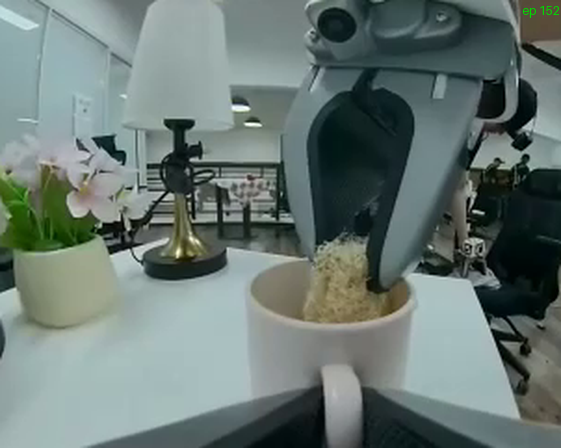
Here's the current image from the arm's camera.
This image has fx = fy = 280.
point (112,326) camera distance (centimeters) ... 26.1
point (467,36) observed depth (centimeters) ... 9.0
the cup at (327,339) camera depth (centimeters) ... 10.6
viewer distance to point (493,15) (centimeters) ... 8.1
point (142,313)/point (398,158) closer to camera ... point (398,158)
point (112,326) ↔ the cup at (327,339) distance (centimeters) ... 25.1
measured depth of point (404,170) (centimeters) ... 10.8
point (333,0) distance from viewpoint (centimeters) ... 10.2
